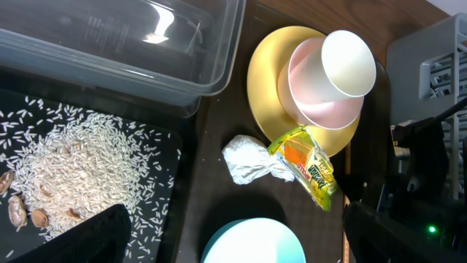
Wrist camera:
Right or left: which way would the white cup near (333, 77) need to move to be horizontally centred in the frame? Left
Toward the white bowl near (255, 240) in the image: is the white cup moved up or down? Down
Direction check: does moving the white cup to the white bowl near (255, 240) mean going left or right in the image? Left
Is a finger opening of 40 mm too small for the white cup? Yes
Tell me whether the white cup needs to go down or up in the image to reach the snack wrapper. Down
